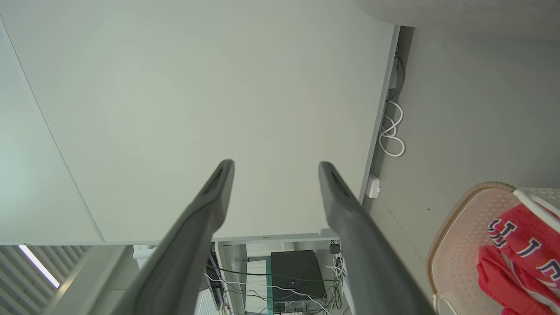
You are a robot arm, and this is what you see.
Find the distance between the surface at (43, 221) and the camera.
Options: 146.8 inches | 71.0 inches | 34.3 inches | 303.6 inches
34.3 inches
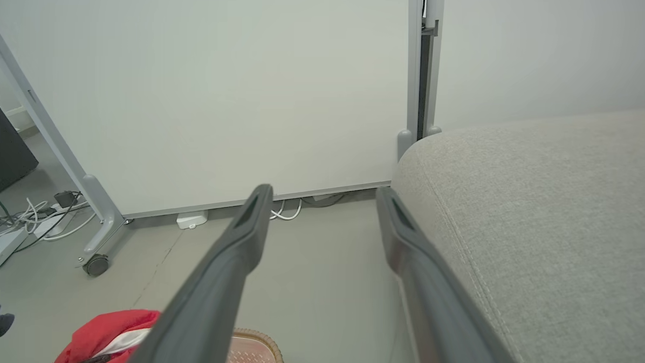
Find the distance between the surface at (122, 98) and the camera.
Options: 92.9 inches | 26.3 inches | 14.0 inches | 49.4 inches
26.3 inches
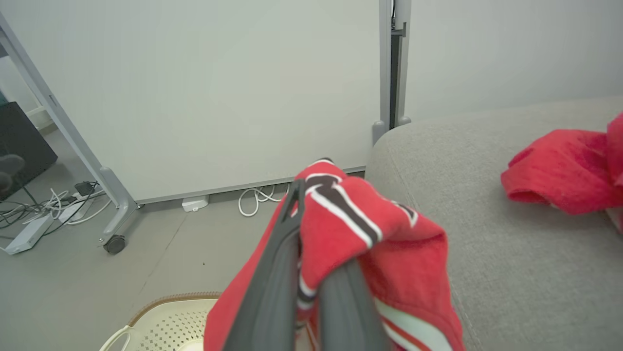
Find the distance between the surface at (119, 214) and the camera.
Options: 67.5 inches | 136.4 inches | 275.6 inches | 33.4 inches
33.4 inches
